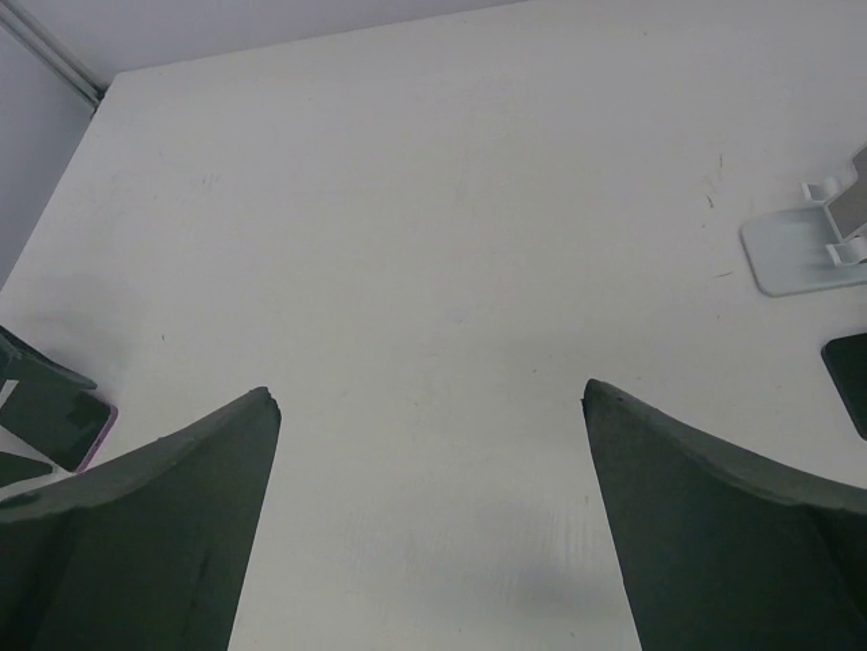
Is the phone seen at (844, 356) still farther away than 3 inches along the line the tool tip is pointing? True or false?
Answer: true
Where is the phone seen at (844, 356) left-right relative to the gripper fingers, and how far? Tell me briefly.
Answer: Should be 10.9 inches to the right.
